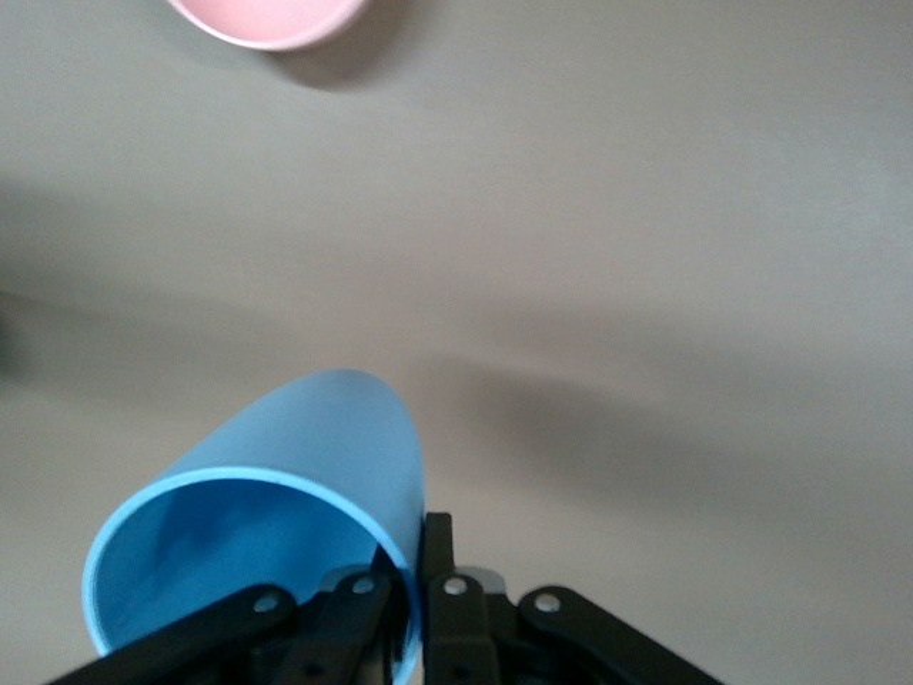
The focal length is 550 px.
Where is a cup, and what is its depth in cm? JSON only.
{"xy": [331, 481], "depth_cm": 12.3}
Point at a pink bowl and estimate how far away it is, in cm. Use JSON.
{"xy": [261, 24], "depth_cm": 32.3}
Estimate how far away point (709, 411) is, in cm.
38.8
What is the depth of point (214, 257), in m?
0.385
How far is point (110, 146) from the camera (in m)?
0.369
